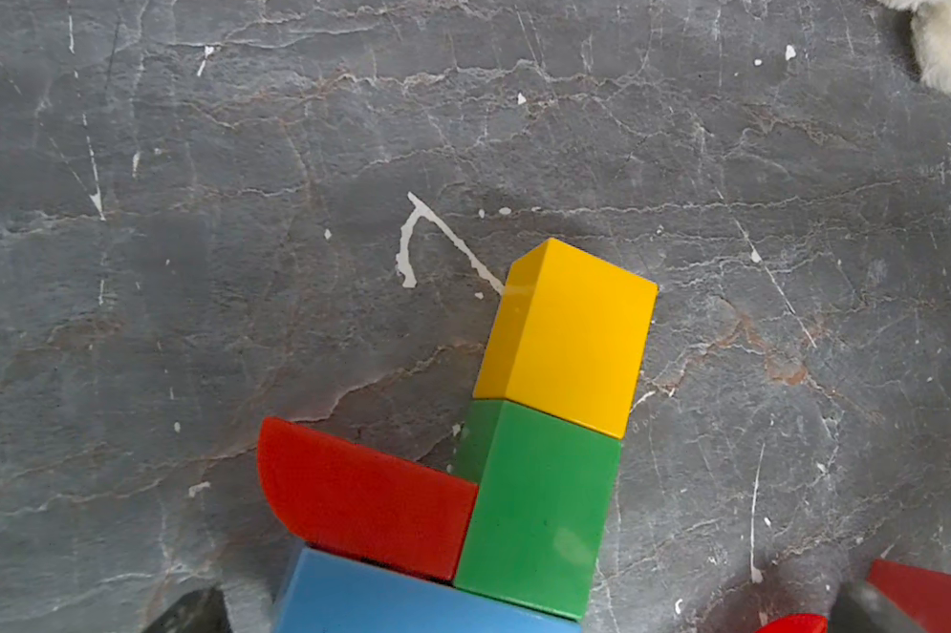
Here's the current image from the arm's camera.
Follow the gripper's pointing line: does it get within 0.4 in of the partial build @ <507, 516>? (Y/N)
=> N
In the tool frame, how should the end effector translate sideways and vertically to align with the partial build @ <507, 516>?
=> left by 5 mm / down by 23 mm
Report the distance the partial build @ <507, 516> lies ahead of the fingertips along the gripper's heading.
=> 42 mm
